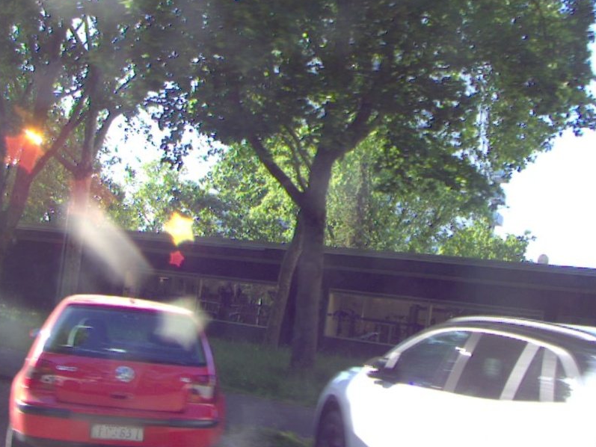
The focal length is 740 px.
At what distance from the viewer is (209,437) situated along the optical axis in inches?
220

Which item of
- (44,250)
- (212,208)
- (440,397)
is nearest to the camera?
(440,397)

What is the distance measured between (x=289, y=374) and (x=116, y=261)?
1963 cm

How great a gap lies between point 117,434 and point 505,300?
68.8ft

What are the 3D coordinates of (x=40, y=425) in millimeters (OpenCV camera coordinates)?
(-1897, 1412, 5198)

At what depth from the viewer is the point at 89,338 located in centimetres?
587

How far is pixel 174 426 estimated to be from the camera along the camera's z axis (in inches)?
212

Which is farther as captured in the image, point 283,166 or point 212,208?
point 212,208

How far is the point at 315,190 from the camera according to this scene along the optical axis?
14639 millimetres

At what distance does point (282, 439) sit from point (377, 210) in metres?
38.7

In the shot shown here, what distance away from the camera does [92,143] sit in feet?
85.5

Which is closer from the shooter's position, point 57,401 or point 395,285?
point 57,401

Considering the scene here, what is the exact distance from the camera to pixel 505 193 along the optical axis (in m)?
14.8

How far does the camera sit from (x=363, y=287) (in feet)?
88.0

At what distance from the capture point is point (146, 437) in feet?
17.4

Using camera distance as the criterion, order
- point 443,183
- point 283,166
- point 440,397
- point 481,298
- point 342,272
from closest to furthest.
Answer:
point 440,397 → point 443,183 → point 283,166 → point 481,298 → point 342,272

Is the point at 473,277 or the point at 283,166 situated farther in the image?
the point at 473,277

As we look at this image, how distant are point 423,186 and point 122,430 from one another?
10.2 meters

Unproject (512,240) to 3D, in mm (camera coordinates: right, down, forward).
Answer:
(18129, 1433, 63735)

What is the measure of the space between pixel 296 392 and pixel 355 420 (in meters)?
6.79

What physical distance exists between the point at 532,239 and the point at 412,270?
44.9 metres

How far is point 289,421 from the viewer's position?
9.41m

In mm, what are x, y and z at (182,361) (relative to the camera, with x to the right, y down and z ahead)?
(-904, 1033, 5660)
